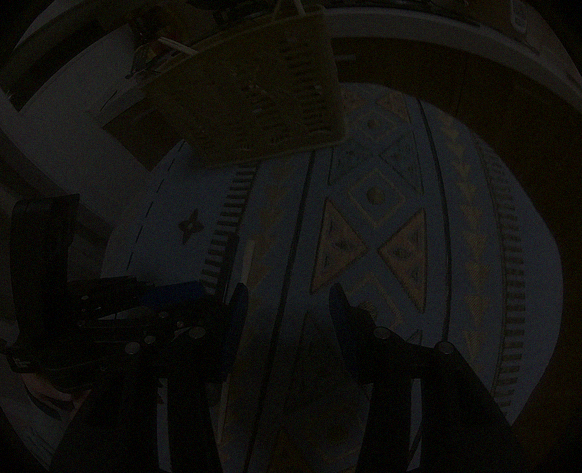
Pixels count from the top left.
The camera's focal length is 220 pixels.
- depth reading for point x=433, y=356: 61 millimeters
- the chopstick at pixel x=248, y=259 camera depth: 199 millimeters
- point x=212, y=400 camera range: 152 millimeters
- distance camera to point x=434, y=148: 188 millimeters
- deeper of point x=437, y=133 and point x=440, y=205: point x=437, y=133
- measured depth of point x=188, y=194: 262 millimeters
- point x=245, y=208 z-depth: 224 millimeters
